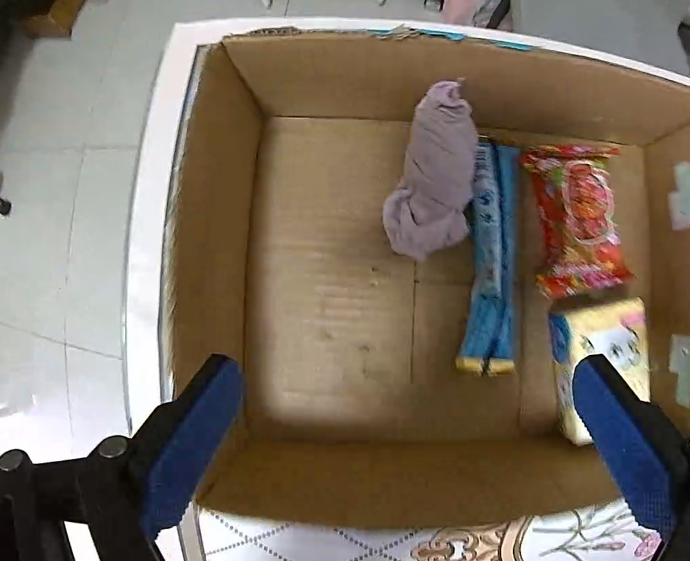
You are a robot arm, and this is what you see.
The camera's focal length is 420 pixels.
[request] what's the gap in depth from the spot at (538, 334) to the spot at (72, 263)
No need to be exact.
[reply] 77 cm
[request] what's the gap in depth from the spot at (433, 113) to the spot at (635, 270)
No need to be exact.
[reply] 5 cm
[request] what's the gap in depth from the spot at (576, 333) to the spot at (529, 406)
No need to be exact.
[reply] 4 cm
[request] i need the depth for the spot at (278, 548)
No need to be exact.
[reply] 30 cm
